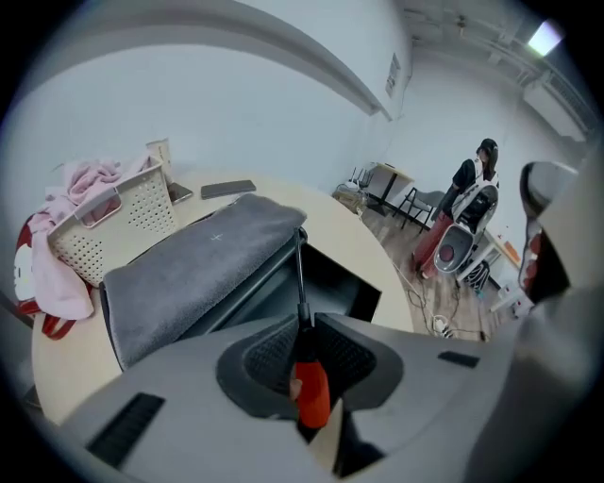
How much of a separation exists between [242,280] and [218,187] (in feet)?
1.312

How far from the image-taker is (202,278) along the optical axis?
10.9cm

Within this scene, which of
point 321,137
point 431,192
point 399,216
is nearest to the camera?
point 321,137

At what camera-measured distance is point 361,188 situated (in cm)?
183.4

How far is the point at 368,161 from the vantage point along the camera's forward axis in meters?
2.016

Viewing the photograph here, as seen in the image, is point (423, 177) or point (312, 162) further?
point (423, 177)

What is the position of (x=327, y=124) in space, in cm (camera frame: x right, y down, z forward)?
(20.9, -101.8, 101.9)

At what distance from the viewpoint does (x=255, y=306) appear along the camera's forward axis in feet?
0.569

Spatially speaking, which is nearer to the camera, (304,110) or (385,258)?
(385,258)

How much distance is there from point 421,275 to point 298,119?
6.418 feet

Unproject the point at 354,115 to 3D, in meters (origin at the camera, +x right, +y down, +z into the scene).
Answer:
(0.540, -1.359, 1.177)

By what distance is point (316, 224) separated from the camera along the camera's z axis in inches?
13.42

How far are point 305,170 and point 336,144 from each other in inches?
19.34

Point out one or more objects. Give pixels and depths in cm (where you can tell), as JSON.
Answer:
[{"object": "screwdriver", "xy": [310, 395]}, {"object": "open dark box", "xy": [339, 282], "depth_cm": 18.9}]

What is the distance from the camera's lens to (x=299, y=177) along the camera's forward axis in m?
1.197

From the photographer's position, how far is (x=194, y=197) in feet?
1.124

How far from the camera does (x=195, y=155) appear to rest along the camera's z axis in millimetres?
523

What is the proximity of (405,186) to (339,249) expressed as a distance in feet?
8.198
